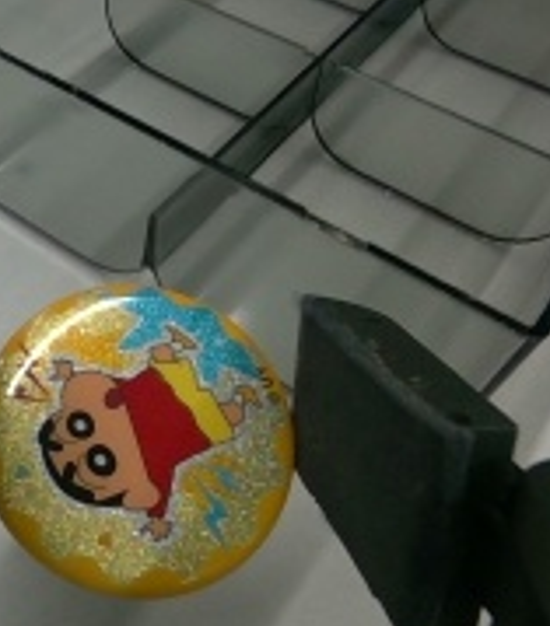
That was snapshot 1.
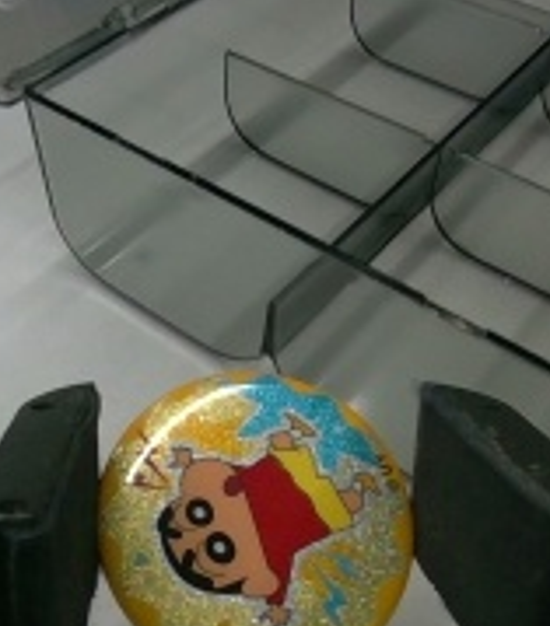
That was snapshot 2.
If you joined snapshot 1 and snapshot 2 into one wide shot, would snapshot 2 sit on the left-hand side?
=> Yes
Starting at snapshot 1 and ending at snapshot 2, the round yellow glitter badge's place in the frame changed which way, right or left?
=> Right
